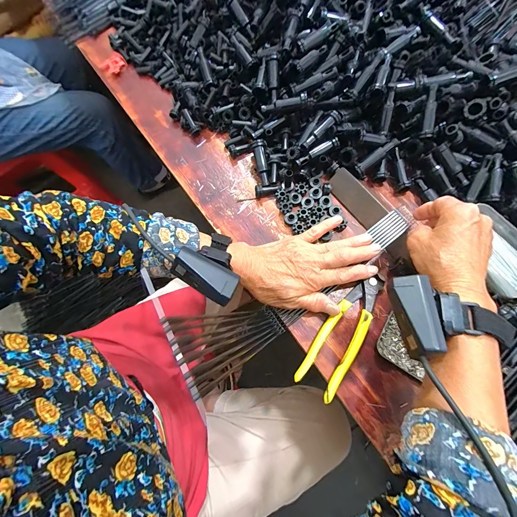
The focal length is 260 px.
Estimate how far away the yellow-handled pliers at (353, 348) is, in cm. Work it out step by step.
Edge pixels: (384, 283), (324, 394)
Physical size across the view ≈ 15.6 cm
Size in pixels = √((384 − 324)² + (394 − 283)²) = 126 px
Distance from the camera = focal length × physical size / size in pixels = 260 × 15.6 / 126 = 32.2 cm
